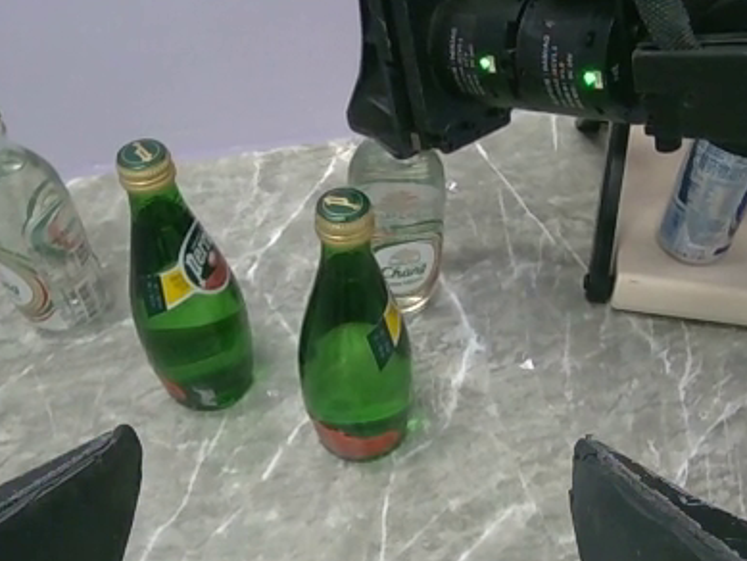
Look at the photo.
If pixel rows were numbered from the bottom of the photo upward, which of the green bottle at (354, 335) or the can at (717, 181) would sit on a higher-numbered row?
(1) the green bottle
(2) the can
(2)
Tracing a straight line with your finger from the can at (717, 181) toward the green bottle at (354, 335), do you move right or left?
(1) left
(2) right
(1)
From the camera's view, is it untrue that the can at (717, 181) is not to the right of the green bottle at (354, 335)?
(1) no
(2) yes
(2)
